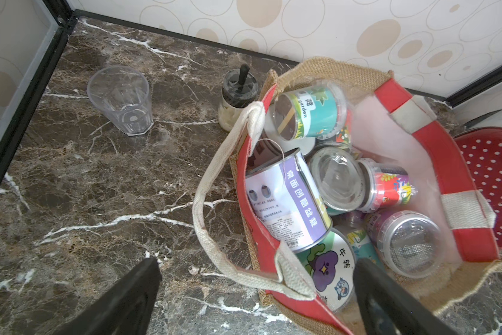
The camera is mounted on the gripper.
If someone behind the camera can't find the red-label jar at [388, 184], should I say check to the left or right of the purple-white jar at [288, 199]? Right
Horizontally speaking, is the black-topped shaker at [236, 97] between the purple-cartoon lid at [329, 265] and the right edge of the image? No
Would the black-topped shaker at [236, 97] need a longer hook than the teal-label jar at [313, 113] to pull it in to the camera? Yes
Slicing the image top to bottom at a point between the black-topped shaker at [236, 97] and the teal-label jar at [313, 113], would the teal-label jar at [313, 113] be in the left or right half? Right
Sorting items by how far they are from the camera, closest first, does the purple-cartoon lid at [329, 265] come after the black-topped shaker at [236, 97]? No
